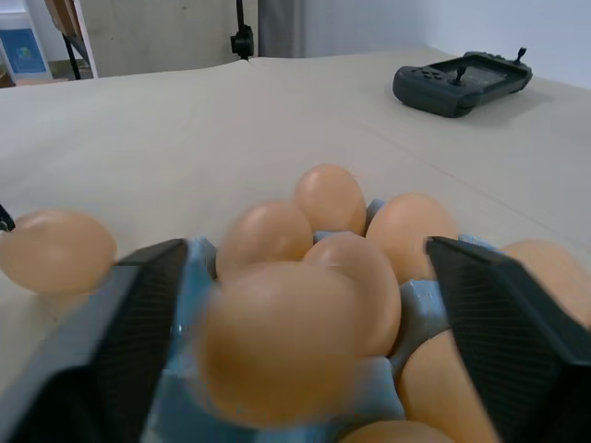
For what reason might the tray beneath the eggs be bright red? The tray is blue-grey, not red.
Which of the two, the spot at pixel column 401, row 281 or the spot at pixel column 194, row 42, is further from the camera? the spot at pixel column 194, row 42
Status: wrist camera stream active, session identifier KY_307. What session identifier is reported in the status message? The reported session identifier is KY_307.
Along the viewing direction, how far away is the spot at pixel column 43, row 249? approx. 17.3cm
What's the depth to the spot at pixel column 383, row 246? approx. 17.6cm
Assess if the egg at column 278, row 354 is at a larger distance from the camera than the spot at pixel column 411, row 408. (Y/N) N
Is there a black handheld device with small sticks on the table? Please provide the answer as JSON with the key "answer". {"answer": "yes"}
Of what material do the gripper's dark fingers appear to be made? The gripper's fingers appear to be made of dark plastic or rubber.
